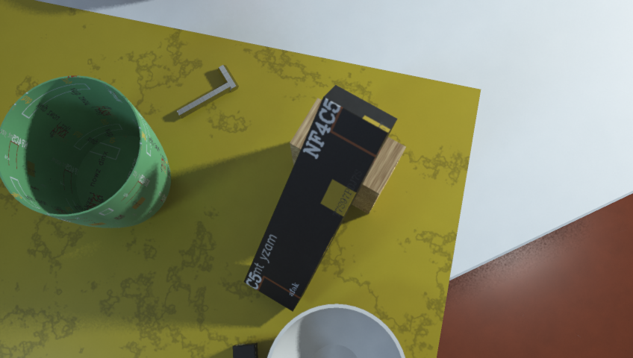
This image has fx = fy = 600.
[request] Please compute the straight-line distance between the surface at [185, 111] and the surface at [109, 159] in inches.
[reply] ~3.0 inches
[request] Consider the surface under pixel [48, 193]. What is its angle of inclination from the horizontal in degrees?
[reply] ~86°
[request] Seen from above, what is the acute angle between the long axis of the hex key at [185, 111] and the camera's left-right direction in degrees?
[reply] ~31°
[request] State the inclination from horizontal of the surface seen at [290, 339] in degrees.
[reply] ~58°
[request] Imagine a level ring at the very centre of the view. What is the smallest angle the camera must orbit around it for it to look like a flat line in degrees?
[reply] ~78°
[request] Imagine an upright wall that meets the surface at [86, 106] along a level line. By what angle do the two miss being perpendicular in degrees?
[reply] ~87°
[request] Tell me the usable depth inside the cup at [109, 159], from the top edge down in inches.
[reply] ~4.4 inches
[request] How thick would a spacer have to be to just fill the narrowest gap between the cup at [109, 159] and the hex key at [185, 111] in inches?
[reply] ~1.2 inches
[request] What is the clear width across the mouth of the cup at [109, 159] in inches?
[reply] ~3.7 inches
